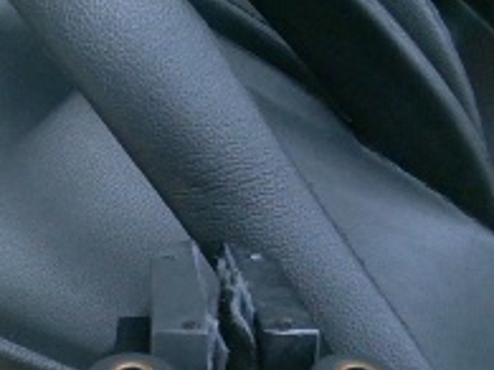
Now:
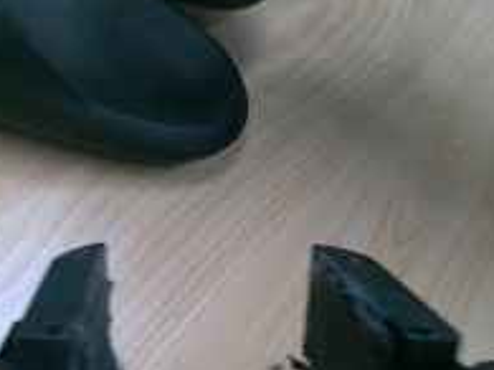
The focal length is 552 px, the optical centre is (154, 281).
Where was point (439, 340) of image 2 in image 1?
on the gripper
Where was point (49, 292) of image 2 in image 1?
on the gripper
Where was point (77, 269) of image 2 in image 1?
on the gripper
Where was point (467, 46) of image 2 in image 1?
out of view
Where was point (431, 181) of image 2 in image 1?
hidden
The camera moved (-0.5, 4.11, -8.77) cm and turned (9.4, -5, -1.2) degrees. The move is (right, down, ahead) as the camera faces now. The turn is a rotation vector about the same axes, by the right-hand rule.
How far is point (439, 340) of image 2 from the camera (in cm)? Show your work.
In image 1: it moves with the camera, so can't triangulate
Depth: about 7.4 cm
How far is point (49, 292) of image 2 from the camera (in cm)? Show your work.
In image 1: it moves with the camera, so can't triangulate
Depth: about 9.0 cm
